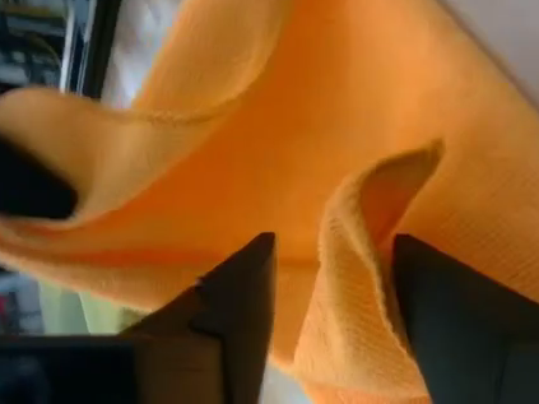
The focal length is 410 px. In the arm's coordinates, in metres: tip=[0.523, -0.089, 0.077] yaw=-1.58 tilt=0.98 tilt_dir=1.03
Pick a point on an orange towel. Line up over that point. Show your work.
Orange towel: pixel (361, 263)
Going straight down, the gripper lands at: (335, 250)
Offset right in the image ≈ 0.007 m
Offset up in the image ≈ -0.003 m
Image right, in the arm's axes = (cos(yaw), sin(yaw)) = (cos(-1.58), sin(-1.58)) = (-0.009, -1.000)
Image up, in the arm's axes = (-sin(yaw), cos(yaw)) = (1.000, -0.009)
Move = offset right × image right + offset up × image up = 0.007 × (-0.009, -1.000) + (-0.003) × (1.000, -0.009) = (-0.003, -0.007) m
New position = tip + move = (0.523, -0.089) + (-0.003, -0.007) = (0.520, -0.096) m
Distance to move = √((-0.003)² + (-0.007)²) = 0.008 m
Already lined up (within 0.02 m)? 0.008 < 0.02, so yes
